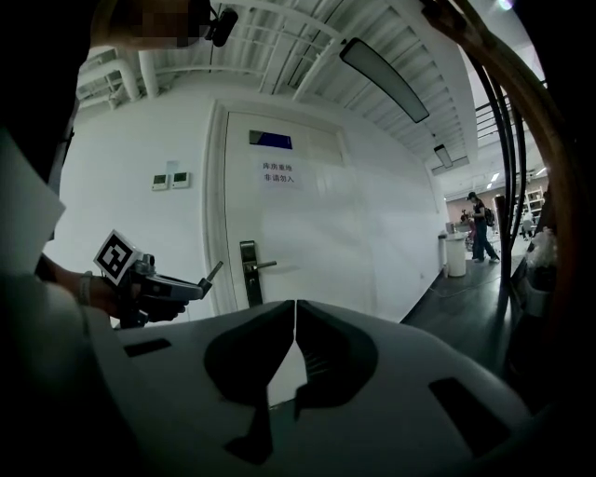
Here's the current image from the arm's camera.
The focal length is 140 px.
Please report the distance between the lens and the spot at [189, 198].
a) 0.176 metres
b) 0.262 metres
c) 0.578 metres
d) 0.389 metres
c
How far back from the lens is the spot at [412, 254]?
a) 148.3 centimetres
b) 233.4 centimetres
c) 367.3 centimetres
a
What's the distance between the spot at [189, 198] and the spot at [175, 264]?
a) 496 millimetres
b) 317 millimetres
b
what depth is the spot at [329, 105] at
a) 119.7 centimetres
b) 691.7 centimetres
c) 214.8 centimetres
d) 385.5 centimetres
a
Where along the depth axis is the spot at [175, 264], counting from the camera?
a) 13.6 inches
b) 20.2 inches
b
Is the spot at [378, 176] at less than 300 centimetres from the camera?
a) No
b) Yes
b
